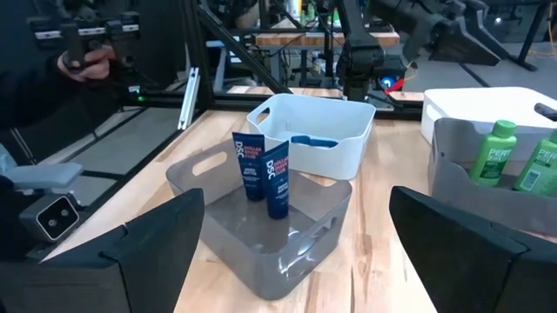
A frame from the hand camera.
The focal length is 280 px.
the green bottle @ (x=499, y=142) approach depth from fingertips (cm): 25.5
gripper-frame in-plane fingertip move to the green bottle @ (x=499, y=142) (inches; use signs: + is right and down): [11.1, 2.3]
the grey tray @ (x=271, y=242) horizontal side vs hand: left
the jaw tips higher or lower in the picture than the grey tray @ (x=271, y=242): higher
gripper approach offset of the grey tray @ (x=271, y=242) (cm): 18.9
